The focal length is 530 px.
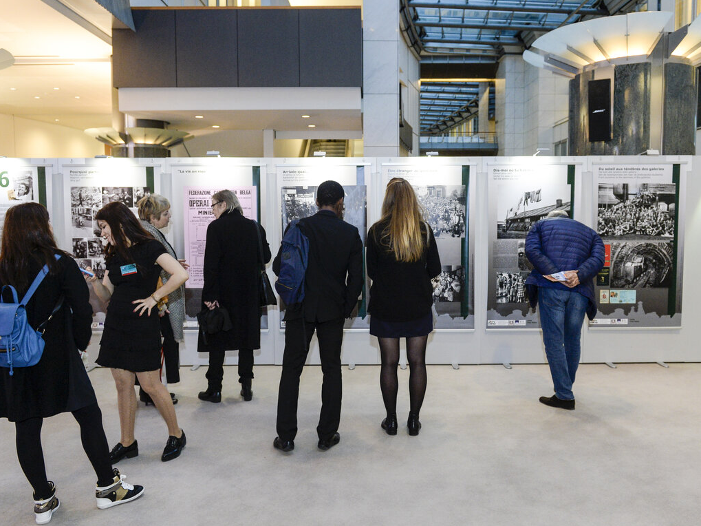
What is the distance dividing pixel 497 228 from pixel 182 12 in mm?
6445

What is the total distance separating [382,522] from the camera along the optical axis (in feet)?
8.50

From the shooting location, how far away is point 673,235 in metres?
5.47

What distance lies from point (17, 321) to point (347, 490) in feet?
6.10

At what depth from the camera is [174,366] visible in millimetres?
4091

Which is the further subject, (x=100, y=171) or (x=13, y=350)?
(x=100, y=171)

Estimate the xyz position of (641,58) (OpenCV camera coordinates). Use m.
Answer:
(3.48, -2.45, 6.24)

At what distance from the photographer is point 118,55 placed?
8725 millimetres

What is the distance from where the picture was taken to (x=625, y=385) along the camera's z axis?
4852 millimetres

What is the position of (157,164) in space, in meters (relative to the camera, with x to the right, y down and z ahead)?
(-1.99, -1.02, 5.51)

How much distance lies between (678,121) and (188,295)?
19.5 ft

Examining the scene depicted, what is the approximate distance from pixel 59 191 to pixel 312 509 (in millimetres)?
4543

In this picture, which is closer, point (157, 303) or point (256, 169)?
point (157, 303)

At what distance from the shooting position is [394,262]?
3487 millimetres

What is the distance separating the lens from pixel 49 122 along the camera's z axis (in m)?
16.7

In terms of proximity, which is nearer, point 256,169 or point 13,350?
point 13,350

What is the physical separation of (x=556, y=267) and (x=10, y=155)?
16.0 meters

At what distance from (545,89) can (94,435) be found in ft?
70.4

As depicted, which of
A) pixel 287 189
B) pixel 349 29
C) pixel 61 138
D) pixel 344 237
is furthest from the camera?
pixel 61 138

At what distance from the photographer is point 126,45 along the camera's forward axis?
8.69m

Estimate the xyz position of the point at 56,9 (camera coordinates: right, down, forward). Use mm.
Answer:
(-3874, -3338, 7035)

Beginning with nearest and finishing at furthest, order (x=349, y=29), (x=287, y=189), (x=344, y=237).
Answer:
(x=344, y=237) < (x=287, y=189) < (x=349, y=29)

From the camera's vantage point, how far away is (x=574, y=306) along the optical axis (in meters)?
4.20
